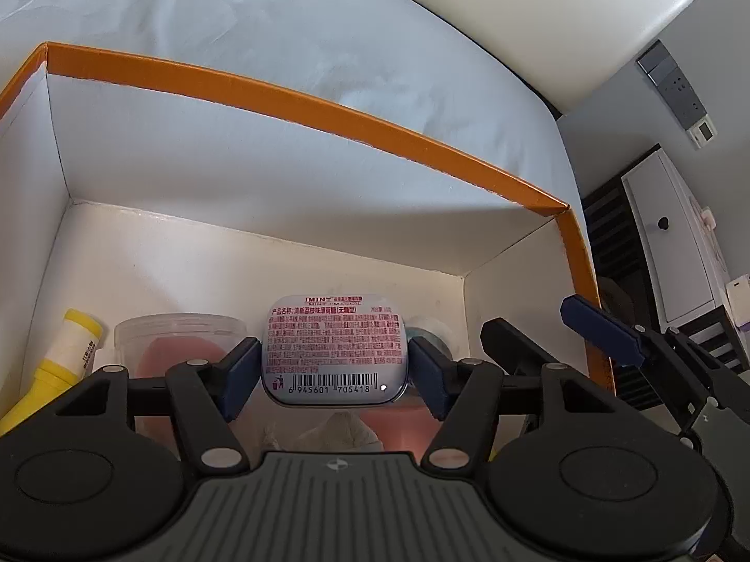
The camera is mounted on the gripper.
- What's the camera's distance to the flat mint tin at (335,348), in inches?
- ~5.1 inches
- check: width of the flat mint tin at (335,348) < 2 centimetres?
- No
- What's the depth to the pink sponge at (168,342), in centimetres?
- ~15.1 centimetres
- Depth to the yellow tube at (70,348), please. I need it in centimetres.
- ~14.9 centimetres
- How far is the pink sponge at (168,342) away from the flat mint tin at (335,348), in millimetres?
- ~74 millimetres
